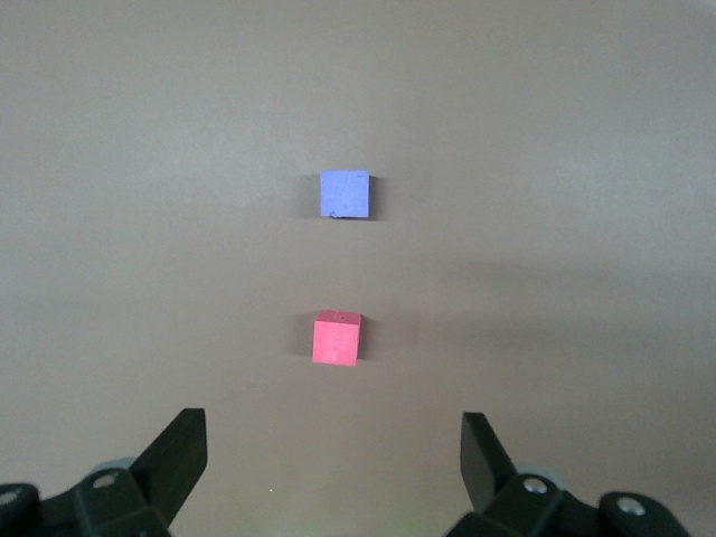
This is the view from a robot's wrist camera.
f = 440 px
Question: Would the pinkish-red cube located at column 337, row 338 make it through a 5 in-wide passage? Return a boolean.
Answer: true

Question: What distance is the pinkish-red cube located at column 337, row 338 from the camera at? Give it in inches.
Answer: It's roughly 23.1 in from the lens.

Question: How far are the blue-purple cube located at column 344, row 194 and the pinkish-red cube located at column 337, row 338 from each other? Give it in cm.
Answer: Straight line: 19.2 cm.

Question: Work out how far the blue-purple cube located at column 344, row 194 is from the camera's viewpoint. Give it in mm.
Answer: Roughly 558 mm.

